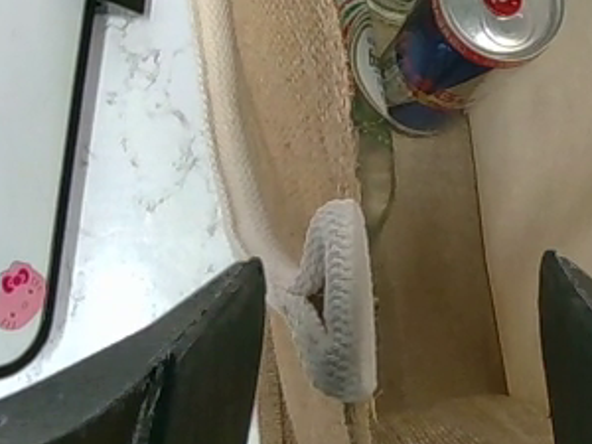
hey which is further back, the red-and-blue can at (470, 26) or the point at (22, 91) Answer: The point at (22, 91).
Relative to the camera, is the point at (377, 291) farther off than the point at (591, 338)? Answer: Yes.
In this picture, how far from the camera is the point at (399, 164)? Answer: 397mm.
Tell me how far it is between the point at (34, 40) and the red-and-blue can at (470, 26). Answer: 193mm.
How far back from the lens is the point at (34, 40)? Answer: 353mm.
